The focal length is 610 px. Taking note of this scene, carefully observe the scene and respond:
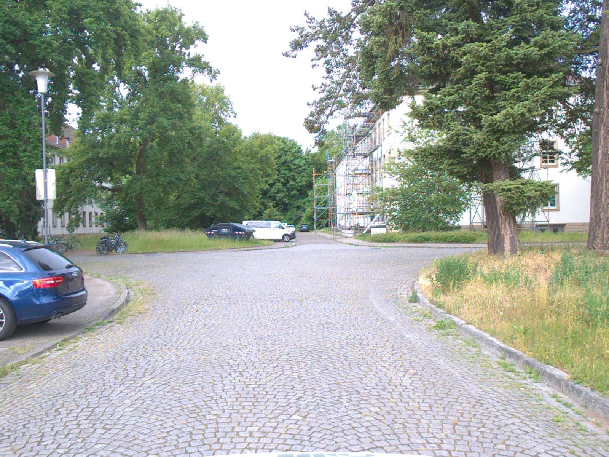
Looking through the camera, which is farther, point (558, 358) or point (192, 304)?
point (192, 304)

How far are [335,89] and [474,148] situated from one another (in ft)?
20.7

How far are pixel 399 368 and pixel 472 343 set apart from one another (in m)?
2.17

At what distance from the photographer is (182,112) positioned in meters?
58.9

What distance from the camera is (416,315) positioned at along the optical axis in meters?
10.9

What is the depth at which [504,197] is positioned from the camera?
16160 mm

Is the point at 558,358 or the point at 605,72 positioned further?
the point at 605,72

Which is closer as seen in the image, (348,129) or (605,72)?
(605,72)

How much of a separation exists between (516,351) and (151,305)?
27.2 feet

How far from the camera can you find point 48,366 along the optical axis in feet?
24.9

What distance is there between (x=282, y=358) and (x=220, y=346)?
1164mm

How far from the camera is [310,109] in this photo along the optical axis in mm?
21928

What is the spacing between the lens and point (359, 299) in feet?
42.9

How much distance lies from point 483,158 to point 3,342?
13.0m

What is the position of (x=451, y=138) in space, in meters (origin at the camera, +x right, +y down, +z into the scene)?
(3.99, -2.33, 16.70)

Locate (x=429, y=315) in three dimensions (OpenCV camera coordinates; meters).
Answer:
(2.22, 1.47, 10.96)

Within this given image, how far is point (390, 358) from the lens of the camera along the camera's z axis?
726 centimetres

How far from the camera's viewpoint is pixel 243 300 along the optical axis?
13416 mm

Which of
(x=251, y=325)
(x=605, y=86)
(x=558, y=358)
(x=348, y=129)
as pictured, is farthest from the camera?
(x=348, y=129)

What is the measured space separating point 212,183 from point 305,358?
68.9 metres

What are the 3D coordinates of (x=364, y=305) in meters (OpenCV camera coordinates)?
(1.16, 1.44, 12.01)

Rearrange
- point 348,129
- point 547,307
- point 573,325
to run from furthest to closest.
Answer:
point 348,129
point 547,307
point 573,325

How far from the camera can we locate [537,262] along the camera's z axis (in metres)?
15.9
